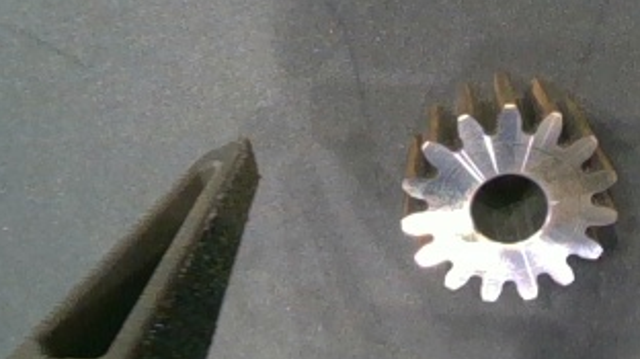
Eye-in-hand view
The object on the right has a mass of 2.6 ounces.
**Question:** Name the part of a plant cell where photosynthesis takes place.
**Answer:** The chloroplast

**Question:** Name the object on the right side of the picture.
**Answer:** It is a metal gear.

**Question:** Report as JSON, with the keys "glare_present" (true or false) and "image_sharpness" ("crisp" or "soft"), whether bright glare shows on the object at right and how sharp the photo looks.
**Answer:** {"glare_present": true, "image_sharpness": "soft"}

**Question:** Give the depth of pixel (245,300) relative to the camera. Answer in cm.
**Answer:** about 17.7 centimetres

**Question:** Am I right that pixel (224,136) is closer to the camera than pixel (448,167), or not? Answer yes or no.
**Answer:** no

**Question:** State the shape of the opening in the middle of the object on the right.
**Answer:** Round

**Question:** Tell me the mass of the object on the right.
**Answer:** The object on the right has a mass of 2.6 ounces.

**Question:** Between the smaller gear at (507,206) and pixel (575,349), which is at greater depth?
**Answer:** pixel (575,349)

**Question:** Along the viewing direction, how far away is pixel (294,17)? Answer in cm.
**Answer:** about 14.6 centimetres

